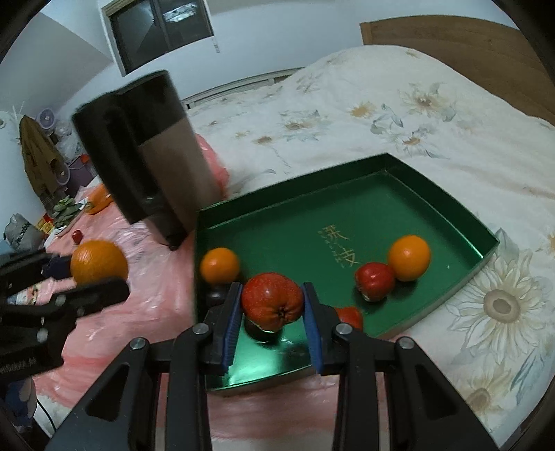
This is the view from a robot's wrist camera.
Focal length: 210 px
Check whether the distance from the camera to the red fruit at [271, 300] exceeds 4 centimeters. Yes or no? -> yes
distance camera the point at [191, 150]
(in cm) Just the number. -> 26.0
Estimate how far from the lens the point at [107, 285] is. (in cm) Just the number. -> 9.6
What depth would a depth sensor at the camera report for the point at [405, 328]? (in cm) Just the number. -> 12.8
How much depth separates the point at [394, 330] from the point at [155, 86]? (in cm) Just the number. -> 5.8
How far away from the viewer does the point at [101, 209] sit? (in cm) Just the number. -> 46.2
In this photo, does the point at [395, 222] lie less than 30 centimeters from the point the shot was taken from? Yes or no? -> yes
